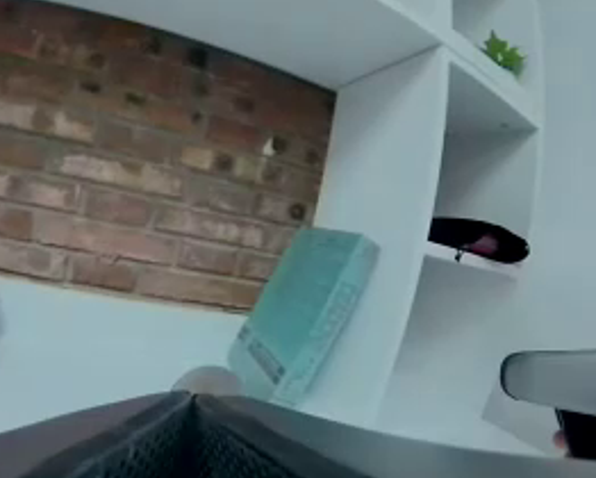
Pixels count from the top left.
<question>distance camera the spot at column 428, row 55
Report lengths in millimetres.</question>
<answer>Approximately 432 millimetres.</answer>
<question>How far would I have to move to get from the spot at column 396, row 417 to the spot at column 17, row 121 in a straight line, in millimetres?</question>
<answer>Roughly 748 millimetres in a straight line.</answer>
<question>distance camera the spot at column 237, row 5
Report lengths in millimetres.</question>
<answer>The depth is 383 millimetres.</answer>
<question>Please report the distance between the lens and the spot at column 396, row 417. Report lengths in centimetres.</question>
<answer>I'd say 50.7 centimetres.</answer>
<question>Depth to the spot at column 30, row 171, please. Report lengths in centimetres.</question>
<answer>Roughly 42.0 centimetres.</answer>
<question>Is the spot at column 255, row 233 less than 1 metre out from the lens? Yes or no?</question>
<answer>yes</answer>
